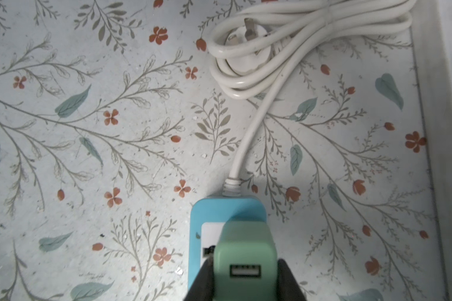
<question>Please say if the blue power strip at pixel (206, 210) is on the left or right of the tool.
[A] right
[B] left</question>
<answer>B</answer>
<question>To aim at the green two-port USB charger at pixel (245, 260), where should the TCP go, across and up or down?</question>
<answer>Right by 0.0in, up by 0.7in</answer>
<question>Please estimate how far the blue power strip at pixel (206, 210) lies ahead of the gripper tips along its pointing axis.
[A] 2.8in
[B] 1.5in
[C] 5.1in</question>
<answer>B</answer>
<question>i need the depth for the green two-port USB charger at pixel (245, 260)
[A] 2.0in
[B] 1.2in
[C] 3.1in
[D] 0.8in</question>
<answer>C</answer>
